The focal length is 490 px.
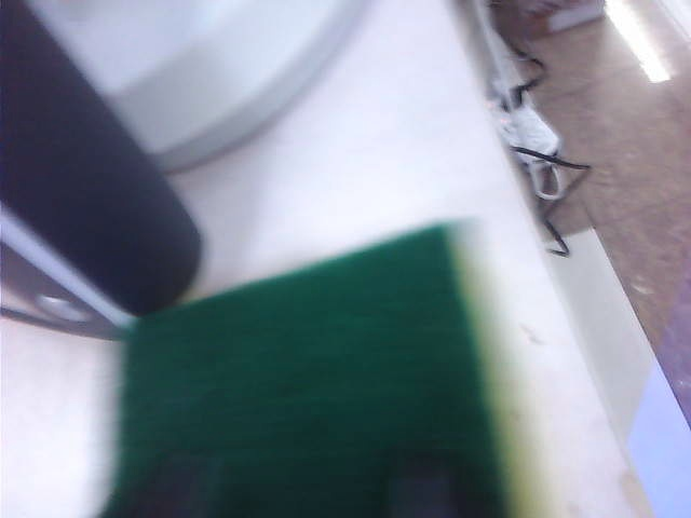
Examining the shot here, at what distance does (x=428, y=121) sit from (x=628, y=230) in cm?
76.6

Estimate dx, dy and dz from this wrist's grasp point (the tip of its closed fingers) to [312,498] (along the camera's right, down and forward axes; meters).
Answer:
(-0.001, 0.024, 0.029)

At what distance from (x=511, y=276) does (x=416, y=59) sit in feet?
0.308

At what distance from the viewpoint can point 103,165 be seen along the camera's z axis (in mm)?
114

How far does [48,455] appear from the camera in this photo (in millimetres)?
178

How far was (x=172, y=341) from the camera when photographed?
16.1 centimetres

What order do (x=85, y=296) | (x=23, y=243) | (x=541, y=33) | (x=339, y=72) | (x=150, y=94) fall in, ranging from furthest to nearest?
(x=541, y=33) → (x=339, y=72) → (x=150, y=94) → (x=85, y=296) → (x=23, y=243)

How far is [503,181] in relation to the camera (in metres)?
0.152

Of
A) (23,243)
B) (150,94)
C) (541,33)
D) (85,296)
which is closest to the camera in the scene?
(23,243)

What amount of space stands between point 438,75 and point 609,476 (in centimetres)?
13.6

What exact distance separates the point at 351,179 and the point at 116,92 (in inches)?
3.35

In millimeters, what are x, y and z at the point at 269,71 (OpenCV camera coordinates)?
(-29, -66, 174)

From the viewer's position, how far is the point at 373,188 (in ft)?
0.555

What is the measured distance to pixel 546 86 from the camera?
0.970 metres

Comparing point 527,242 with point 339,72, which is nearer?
point 527,242

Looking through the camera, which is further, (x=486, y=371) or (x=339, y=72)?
(x=339, y=72)

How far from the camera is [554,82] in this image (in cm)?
96.8

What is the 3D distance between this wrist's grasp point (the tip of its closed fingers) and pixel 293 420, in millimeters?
42

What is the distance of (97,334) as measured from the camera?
159 millimetres

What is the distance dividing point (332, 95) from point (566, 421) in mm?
141

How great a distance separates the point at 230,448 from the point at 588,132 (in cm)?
93.8

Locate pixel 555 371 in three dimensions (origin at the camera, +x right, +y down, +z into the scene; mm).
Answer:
(52, 29, 125)

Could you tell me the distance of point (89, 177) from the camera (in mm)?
112

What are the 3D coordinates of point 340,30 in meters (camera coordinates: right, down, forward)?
(-0.004, -0.085, 0.185)

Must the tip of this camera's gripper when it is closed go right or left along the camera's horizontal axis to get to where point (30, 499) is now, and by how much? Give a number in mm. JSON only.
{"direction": "left", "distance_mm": 43}

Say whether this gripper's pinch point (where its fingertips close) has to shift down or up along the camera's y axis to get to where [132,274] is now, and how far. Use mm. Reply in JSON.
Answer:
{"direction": "up", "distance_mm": 32}

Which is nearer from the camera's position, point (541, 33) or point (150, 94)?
point (150, 94)
